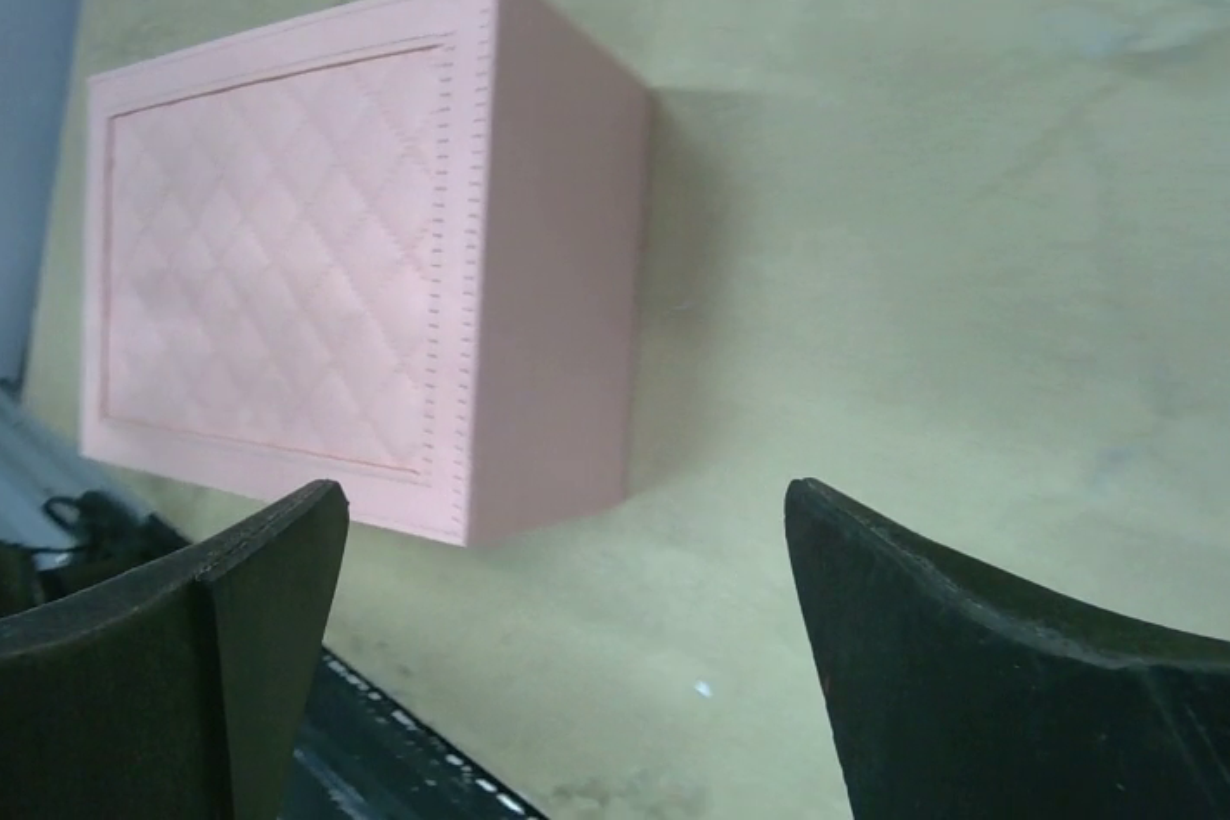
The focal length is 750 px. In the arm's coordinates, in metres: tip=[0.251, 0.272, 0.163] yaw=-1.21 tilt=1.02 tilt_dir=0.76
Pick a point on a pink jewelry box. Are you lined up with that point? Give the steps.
Pink jewelry box: pixel (365, 222)
Spot straight below the gripper: (788, 461)
Error right in the image ≈ -0.106 m
Error up in the image ≈ 0.079 m
Image right, in the arm's axes = (cos(yaw), sin(yaw)) = (cos(-1.21), sin(-1.21)) = (0.353, -0.936)
Image up, in the arm's axes = (-sin(yaw), cos(yaw)) = (0.936, 0.353)
Move = error right × image right + error up × image up = -0.106 × (0.353, -0.936) + 0.079 × (0.936, 0.353) = (0.037, 0.127) m
Target = tip + move = (0.251, 0.272) + (0.037, 0.127) = (0.288, 0.399) m
Distance to move = √(0.037² + 0.127²) = 0.132 m
Lined up (within 0.02 m)? 0.132 ≥ 0.02, so no
